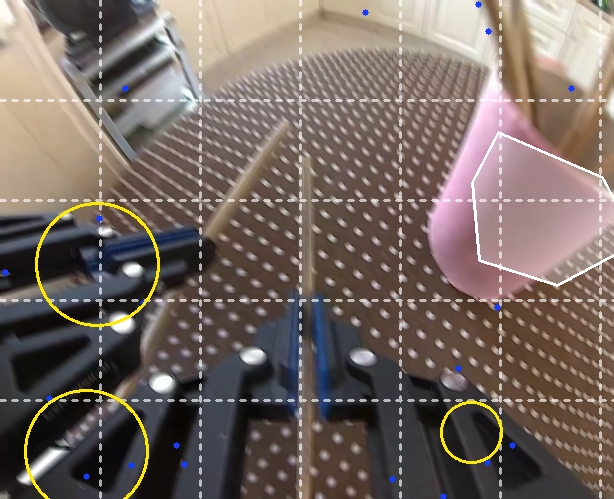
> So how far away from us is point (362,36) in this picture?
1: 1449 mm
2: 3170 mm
1: 1449 mm
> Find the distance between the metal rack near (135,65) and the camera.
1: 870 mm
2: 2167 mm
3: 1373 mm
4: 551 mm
4: 551 mm
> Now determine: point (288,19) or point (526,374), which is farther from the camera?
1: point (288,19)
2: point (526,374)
1: point (288,19)
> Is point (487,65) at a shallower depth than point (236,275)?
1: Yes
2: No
2: No
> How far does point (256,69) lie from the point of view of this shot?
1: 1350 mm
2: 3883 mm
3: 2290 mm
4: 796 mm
1: 1350 mm
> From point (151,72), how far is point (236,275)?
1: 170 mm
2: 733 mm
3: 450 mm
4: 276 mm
2: 733 mm
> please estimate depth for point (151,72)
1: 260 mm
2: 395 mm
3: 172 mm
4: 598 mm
4: 598 mm
